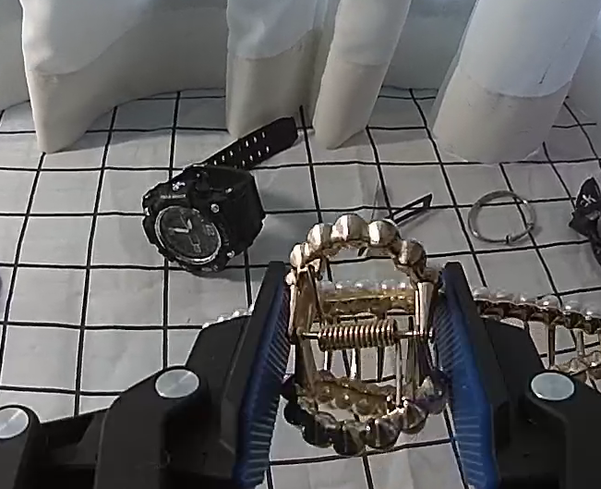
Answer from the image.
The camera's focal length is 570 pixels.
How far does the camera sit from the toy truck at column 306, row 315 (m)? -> I don't see any toy truck in this image.
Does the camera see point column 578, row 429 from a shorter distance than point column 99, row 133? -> yes
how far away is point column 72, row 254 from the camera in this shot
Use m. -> 0.316 m or so.
